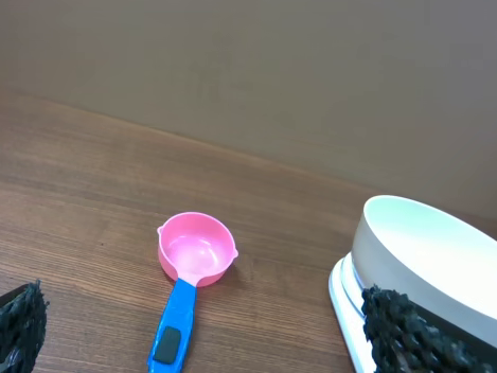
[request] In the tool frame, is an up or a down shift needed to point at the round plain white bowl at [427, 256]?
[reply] down
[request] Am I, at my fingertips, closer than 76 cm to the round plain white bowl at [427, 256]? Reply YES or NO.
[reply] YES
